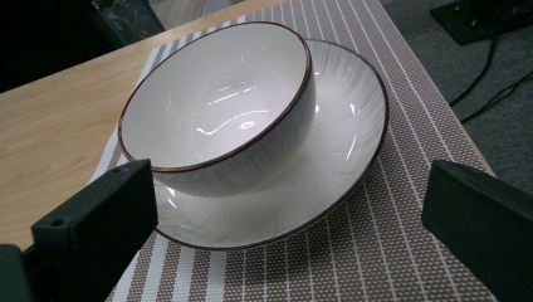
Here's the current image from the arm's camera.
If the placemat seen at [367, 256] were slid sideways to the farther side edge of the photo, which edge would it reach, right or left? Left.
If the robot shifts sideways to the camera's right, does it go toward or away from the placemat seen at [367, 256]? Toward.
